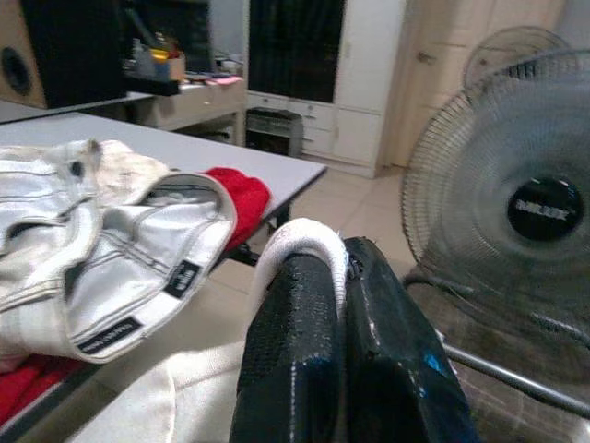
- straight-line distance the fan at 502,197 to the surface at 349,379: 26.4 in
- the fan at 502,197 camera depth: 25.0 in
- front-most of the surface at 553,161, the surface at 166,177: the surface at 166,177
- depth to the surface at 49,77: 37.1 in
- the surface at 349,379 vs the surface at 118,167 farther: the surface at 118,167
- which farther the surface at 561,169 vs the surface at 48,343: the surface at 561,169
